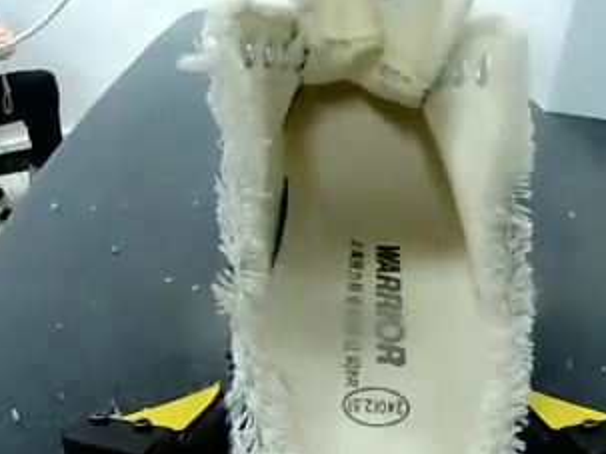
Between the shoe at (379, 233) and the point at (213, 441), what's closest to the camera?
The point at (213, 441) is in front.
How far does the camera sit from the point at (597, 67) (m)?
Approximately 0.264 meters.
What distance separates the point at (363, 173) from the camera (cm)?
Depth: 14.2 centimeters.
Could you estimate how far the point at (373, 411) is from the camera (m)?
The depth is 0.097 meters.
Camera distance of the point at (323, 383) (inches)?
4.1 inches.
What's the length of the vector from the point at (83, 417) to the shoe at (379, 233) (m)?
Just about 0.119 meters.
